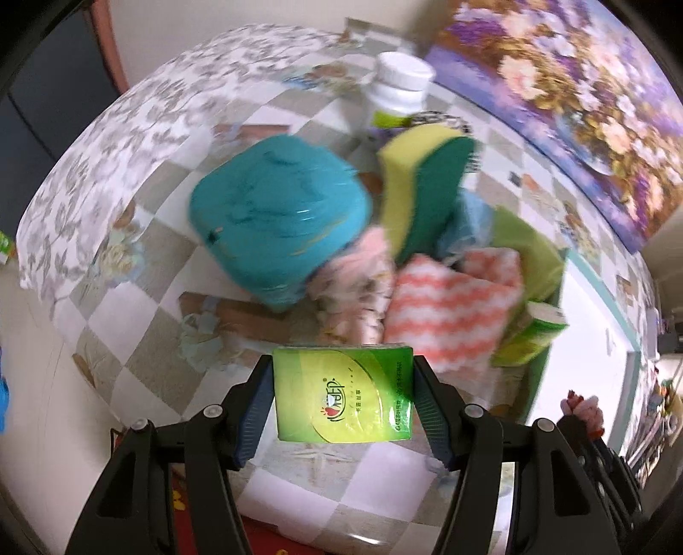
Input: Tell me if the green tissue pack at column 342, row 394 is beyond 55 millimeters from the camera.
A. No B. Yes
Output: B
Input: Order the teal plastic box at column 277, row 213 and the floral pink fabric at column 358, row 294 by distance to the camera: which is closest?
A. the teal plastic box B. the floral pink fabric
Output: A
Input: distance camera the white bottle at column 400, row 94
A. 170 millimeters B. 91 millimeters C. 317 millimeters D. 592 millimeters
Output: A
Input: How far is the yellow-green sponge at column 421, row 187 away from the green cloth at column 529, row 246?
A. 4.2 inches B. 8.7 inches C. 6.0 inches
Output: A
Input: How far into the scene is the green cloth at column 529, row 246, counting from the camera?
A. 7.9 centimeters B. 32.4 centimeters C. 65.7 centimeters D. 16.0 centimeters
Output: D
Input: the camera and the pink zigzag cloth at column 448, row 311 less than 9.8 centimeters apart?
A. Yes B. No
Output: B
